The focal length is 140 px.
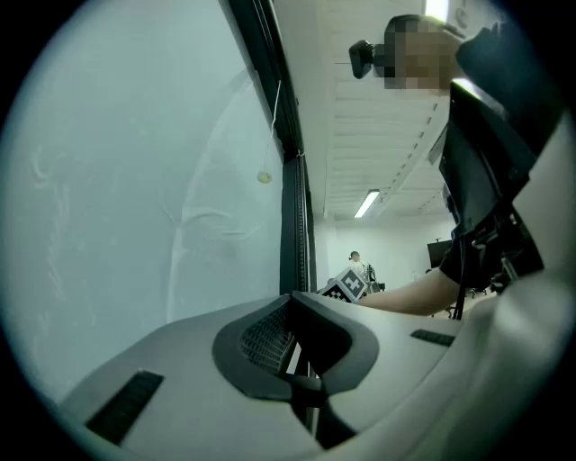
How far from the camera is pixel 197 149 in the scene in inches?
5.67

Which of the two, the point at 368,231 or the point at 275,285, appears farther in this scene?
the point at 368,231

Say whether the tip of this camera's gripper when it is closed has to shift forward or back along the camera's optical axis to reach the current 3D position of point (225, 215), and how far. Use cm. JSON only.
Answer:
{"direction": "forward", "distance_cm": 9.4}

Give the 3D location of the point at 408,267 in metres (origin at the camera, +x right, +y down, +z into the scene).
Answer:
(3.472, 1.092, 3.147)

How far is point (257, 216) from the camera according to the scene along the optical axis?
12.81 inches

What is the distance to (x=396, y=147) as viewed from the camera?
1.647m

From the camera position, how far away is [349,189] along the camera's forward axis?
104.80 inches

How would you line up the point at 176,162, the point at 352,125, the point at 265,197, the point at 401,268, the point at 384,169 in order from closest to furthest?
the point at 176,162 → the point at 265,197 → the point at 352,125 → the point at 384,169 → the point at 401,268

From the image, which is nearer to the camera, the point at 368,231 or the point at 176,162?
the point at 176,162

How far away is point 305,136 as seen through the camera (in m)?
1.486

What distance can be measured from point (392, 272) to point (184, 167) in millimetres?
4429

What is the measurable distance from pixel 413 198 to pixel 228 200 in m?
4.298

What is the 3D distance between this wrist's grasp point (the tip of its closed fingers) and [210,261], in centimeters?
12.4

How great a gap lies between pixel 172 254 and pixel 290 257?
0.395 m

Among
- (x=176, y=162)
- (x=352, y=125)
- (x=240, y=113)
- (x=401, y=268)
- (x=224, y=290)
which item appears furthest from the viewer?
(x=401, y=268)

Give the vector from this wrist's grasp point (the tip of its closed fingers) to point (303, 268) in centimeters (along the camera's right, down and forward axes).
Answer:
(4.3, 8.1, 35.6)

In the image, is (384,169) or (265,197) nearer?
(265,197)

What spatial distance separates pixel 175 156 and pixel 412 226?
206.20 inches

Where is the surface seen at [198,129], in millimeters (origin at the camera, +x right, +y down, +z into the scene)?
(-124, -139, 140)

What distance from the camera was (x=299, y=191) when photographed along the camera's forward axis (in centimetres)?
56.1

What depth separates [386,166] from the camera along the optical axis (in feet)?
6.643

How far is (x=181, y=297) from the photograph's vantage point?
110 mm

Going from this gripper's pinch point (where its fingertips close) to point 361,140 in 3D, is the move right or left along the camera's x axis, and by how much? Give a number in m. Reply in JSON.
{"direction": "right", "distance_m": 1.060}

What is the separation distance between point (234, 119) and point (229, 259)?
28.2cm

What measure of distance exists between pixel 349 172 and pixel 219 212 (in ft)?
8.474

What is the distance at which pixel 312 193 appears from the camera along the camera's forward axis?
8.174 ft

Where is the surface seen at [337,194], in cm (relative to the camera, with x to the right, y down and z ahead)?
(103.5, -79.2, 279.5)
